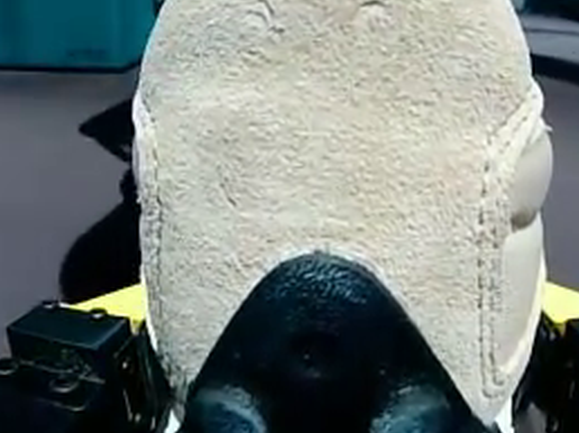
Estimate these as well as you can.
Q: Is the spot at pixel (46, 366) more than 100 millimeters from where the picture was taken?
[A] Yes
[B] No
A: [B] No
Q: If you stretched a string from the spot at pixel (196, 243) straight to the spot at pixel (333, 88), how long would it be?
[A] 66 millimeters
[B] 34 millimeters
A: [B] 34 millimeters
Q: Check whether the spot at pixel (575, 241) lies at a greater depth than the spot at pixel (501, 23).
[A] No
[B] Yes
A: [B] Yes
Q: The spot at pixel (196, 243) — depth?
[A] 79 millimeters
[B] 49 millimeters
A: [A] 79 millimeters
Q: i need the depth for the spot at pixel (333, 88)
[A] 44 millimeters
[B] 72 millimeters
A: [B] 72 millimeters
